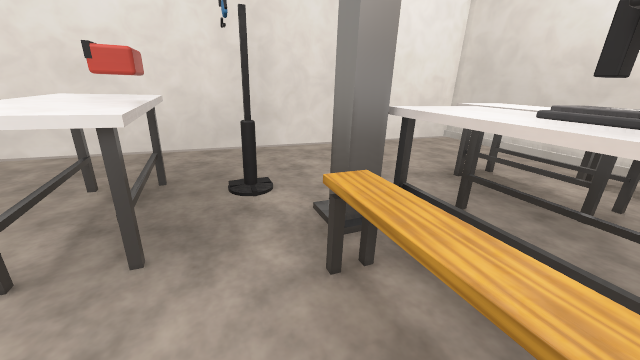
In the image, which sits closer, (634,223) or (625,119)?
(625,119)

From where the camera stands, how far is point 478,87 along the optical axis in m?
4.82

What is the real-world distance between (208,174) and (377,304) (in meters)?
2.20

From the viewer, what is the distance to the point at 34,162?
2973mm

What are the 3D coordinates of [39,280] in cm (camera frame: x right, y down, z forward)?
(-132.7, 47.5, 128.8)

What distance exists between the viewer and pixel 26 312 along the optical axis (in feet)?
3.65

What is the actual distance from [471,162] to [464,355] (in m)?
1.47

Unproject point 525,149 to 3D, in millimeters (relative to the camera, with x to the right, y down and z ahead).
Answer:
(3144, -467, 4165)

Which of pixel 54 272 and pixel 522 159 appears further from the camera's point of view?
pixel 522 159

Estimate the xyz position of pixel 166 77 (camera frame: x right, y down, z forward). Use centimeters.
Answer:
(-191.8, -128.1, 340.2)

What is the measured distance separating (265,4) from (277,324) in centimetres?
383.6

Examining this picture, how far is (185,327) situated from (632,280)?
221.8 centimetres

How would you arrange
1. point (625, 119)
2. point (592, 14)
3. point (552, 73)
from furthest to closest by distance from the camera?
point (552, 73) → point (592, 14) → point (625, 119)

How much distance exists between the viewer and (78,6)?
9.499 ft

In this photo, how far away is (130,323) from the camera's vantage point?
1082 millimetres

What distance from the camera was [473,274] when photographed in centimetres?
66.4

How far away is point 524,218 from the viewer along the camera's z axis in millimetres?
2098

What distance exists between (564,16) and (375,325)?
15.755ft

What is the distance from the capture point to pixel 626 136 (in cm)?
87.2

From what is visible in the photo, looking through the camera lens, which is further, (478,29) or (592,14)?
(478,29)

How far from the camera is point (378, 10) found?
1480 mm

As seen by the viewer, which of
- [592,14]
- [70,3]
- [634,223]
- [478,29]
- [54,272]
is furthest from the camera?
[478,29]

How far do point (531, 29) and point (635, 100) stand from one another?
164.3 centimetres
